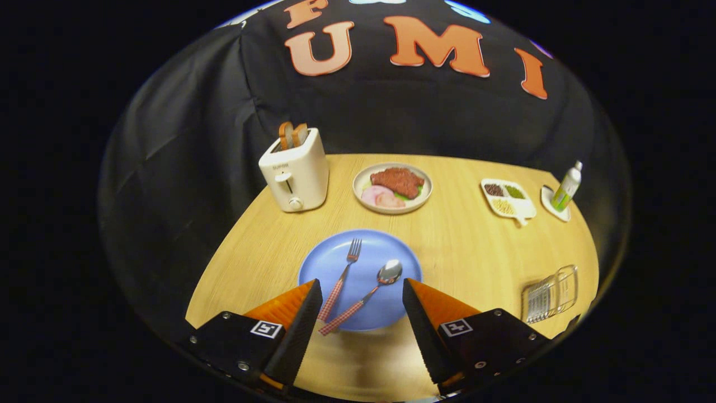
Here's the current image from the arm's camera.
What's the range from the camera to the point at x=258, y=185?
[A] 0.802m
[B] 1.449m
[A] 0.802m

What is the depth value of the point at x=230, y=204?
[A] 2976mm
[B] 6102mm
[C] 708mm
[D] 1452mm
[C] 708mm

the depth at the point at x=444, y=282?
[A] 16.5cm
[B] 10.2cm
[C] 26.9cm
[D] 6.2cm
[C] 26.9cm

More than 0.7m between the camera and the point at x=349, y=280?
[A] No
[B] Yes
[A] No

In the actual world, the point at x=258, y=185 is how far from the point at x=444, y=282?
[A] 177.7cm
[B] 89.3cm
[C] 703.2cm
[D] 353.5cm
[B] 89.3cm

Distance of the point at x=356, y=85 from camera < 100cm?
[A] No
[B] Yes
[B] Yes

